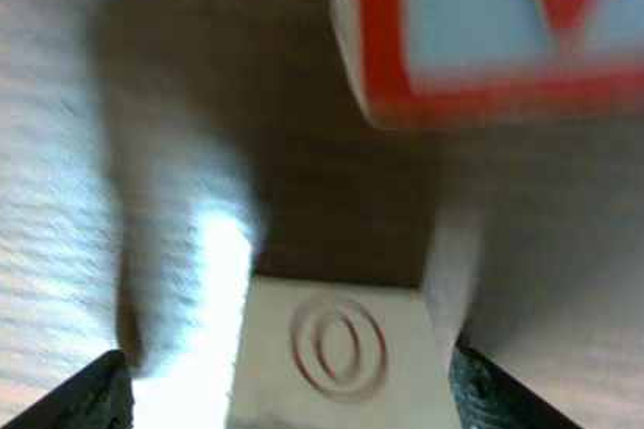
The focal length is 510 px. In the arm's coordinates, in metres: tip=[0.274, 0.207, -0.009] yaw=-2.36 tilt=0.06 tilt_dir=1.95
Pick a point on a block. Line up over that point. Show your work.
Block: pixel (342, 420)
Where the gripper would land: (280, 373)
Error right in the image ≈ 0.009 m
Error up in the image ≈ 0.019 m (measured parallel to the ground, though from here the point appears below the landing spot)
Image right, in the arm's axes = (cos(yaw), sin(yaw)) = (cos(-2.36), sin(-2.36)) = (-0.710, -0.704)
Image up, in the arm's axes = (-sin(yaw), cos(yaw)) = (0.704, -0.710)
Move = error right × image right + error up × image up = 0.009 × (-0.710, -0.704) + 0.019 × (0.704, -0.710) = (0.007, -0.020) m
New position = tip + move = (0.274, 0.207) + (0.007, -0.020) = (0.281, 0.187) m
Length of the move = √(0.007² + (-0.020)²) = 0.021 m
Lined up to begin with (within 0.02 m)? 0.021 ≥ 0.02, so no
